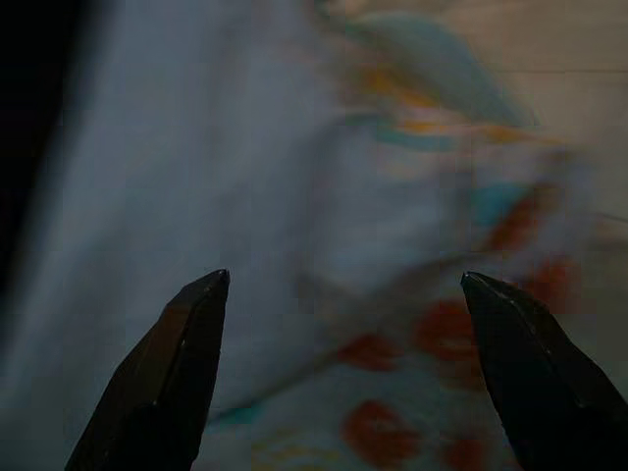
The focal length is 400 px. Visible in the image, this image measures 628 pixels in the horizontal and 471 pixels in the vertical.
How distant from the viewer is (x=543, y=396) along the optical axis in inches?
2.96

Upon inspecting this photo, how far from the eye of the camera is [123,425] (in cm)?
6.4

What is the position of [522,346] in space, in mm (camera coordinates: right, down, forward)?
(43, 24, 82)

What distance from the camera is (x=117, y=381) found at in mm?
72

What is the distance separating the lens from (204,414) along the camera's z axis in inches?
3.42

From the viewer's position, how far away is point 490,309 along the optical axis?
99 mm

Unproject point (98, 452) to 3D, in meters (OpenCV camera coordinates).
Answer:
(-0.035, 0.036, 0.065)

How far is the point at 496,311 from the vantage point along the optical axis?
0.316ft

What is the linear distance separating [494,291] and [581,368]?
0.028 meters

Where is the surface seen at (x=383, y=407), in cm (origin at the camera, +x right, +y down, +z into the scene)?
(2.7, 7.0, 15.8)

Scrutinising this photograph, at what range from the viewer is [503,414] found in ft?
0.294

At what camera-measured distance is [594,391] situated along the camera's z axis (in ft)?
0.223

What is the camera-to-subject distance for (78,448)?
0.223 ft
